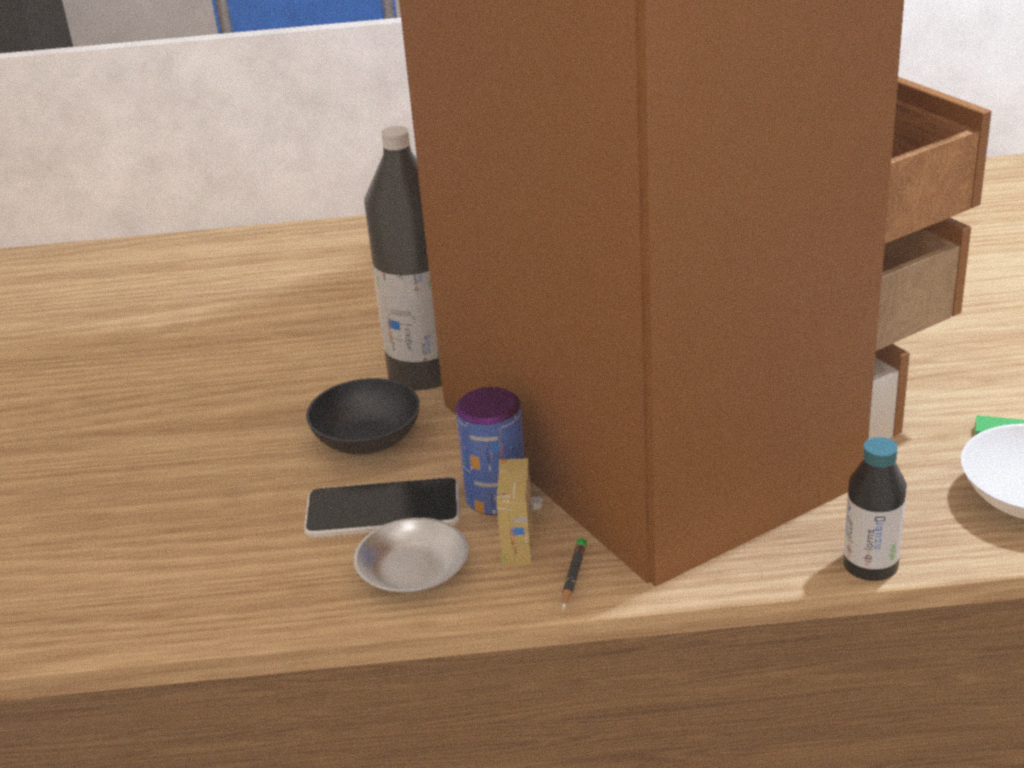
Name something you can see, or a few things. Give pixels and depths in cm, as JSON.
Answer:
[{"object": "bottle", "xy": [875, 513], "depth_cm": 130.5}, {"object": "pencil", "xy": [573, 570], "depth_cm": 137.6}]

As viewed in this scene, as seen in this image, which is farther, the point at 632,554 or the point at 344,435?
the point at 344,435

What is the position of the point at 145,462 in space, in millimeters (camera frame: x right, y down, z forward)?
(-413, 89, 1599)

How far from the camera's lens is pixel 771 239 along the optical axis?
1240 mm

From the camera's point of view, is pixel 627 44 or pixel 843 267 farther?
pixel 843 267

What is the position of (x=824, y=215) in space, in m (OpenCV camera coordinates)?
(0.279, -0.150, 1.264)

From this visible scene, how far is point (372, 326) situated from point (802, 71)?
0.80m

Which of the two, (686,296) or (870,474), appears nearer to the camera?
(686,296)

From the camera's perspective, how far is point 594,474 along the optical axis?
1384mm

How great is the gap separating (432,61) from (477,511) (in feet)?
1.50

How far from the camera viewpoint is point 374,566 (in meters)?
1.41

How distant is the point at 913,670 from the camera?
2.40 metres

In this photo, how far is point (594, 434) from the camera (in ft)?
4.45

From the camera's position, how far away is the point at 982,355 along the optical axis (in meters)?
1.67

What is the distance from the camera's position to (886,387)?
147.0 cm

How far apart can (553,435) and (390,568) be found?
0.690 ft

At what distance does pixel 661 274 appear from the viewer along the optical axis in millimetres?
1186

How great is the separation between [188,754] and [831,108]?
1641mm
